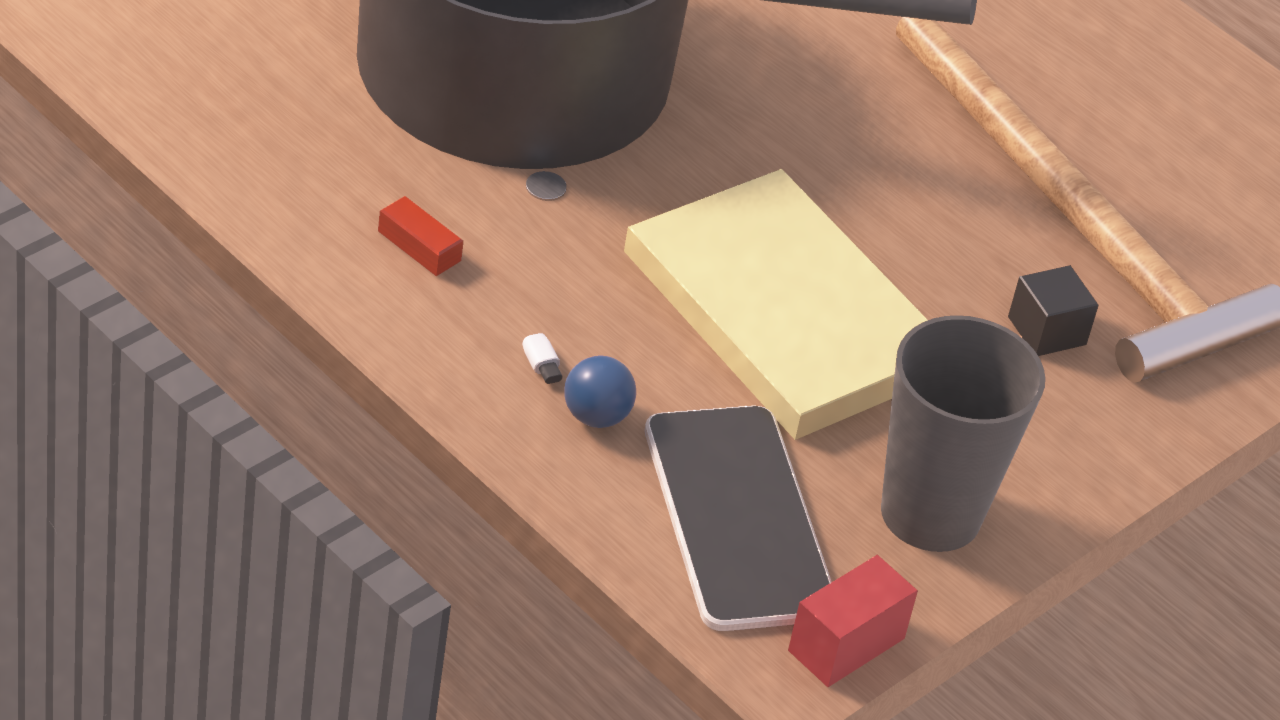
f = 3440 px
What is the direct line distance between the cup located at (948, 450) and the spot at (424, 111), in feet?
~1.4 feet
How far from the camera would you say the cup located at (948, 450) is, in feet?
~5.9 feet
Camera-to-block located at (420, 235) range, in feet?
~6.5 feet
